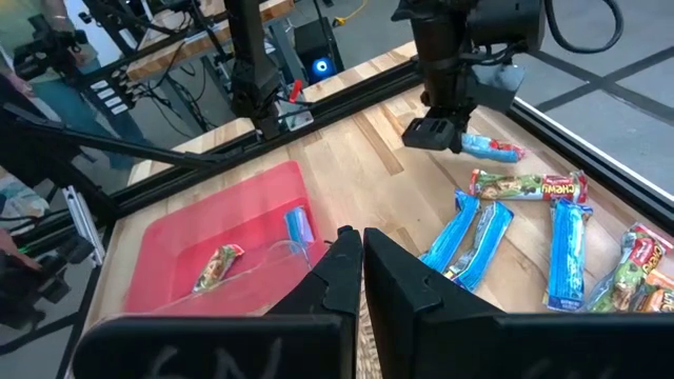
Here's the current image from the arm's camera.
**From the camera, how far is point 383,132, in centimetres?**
60.3 cm

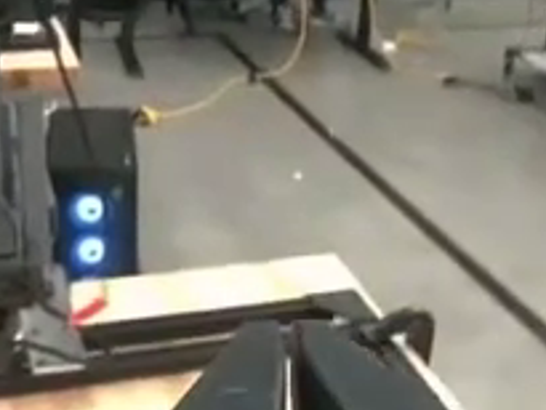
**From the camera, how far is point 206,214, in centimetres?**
301.5 cm

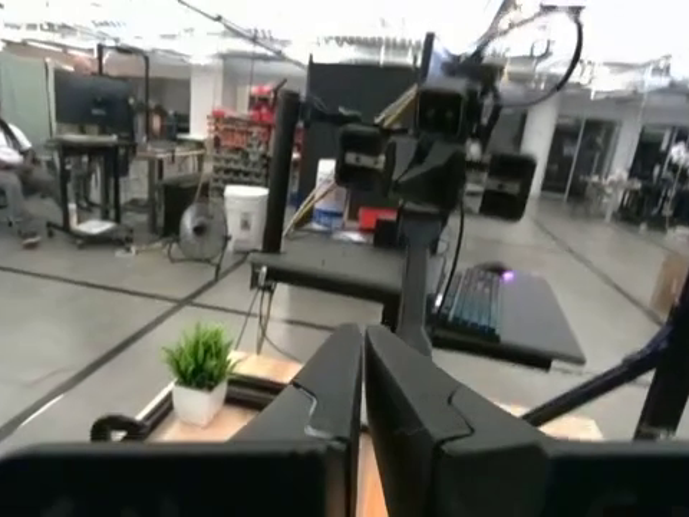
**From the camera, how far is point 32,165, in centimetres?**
381.1 cm

